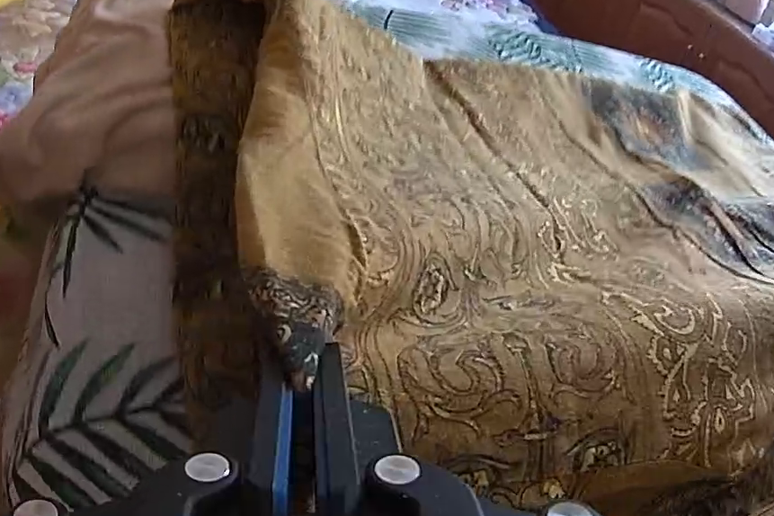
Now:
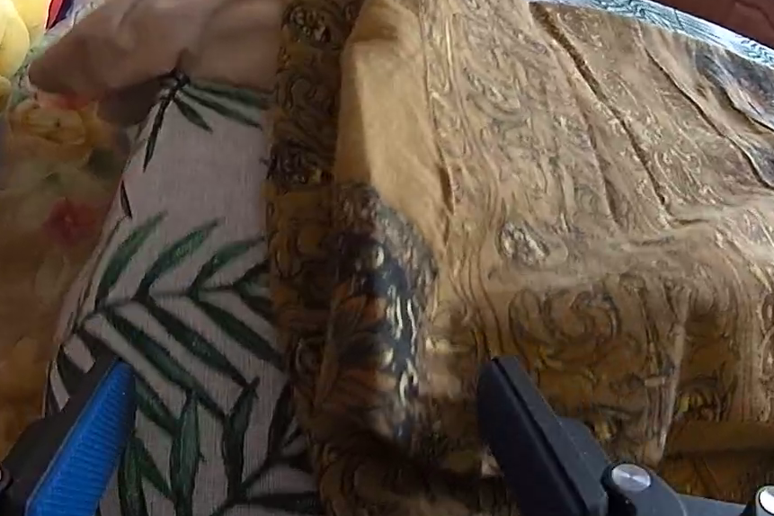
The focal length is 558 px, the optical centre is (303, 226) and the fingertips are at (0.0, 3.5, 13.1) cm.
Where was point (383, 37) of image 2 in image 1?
[271, 125]
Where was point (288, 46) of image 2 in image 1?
[183, 162]
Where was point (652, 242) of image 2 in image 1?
[538, 302]
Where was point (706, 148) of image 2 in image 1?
[601, 193]
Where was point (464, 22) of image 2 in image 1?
[355, 95]
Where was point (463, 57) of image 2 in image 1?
[355, 131]
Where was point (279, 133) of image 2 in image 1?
[179, 255]
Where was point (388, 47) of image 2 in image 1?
[276, 134]
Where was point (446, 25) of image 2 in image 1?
[335, 103]
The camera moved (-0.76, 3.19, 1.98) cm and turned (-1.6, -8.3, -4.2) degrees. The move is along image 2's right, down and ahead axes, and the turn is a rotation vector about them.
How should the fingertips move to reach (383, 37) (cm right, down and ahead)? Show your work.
Match in image 1: (271, 125)
Lens distortion: too large to triangulate
Depth ≈ 17.5 cm
Right of the camera ≈ 2.6 cm
Down from the camera ≈ -6.2 cm
From the fingertips = (right, down, depth) − fingertips = (2.6, -6.2, 17.5) − (0.0, 3.5, 13.1) = (2.6, -9.7, 4.4) cm
Between the fingers? no
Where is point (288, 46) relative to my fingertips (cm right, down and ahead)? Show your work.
Match in image 1: (183, 162)
Lens distortion: small
With the camera's turn undone = (183, 162) rotated by (1.6, 8.3, 4.2) degrees = (271, 142)
Shift in y = 142 − 46 = 96 px
Pixels from centre = 142 − 226 = -84 px
Depth = (focal length × move down − pixels from centre × move ahead) ÷ shift = (558 × 3.19 − (-84) × 1.98) ÷ 96 = (1780.02 − (-166.32)) ÷ 96 = 1946.34 ÷ 96 = 20.3 cm
Right of the camera ≈ -0.6 cm
Down from the camera ≈ -6.8 cm
From the fingertips = (right, down, depth) − fingertips = (-0.6, -6.8, 20.3) − (0.0, 3.5, 13.1) = (-0.6, -10.3, 7.2) cm
Between the fingers? no
